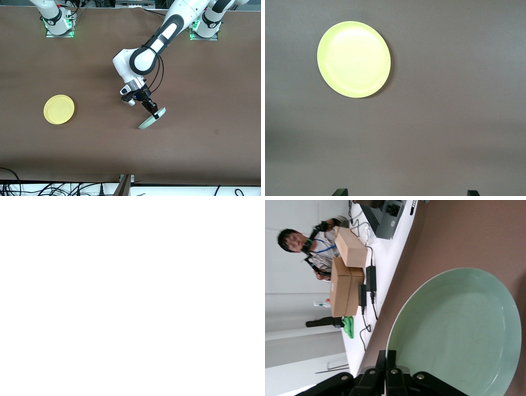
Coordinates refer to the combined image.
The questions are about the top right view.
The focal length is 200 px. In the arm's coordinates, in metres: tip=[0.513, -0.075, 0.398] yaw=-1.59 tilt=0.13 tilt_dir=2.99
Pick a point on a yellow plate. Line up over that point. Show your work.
Yellow plate: at (354, 59)
Spot straight below the gripper: (419, 108)
Error right in the picture ≈ -0.166 m
Error up in the picture ≈ 0.129 m
Picture right, in the arm's axes = (cos(yaw), sin(yaw)) = (cos(-1.59), sin(-1.59)) = (-0.019, -1.000)
Picture up, in the arm's axes = (-sin(yaw), cos(yaw)) = (1.000, -0.019)
Move = error right * picture right + error up * picture up = -0.166 * (-0.019, -1.000) + 0.129 * (1.000, -0.019) = (0.132, 0.164) m
New position = tip + move = (0.513, -0.075) + (0.132, 0.164) = (0.645, 0.089) m
Length of the move = sqrt(0.132^2 + 0.164^2) = 0.211 m
Lined up before the move (within 0.02 m)? 0.211 >= 0.02, so no
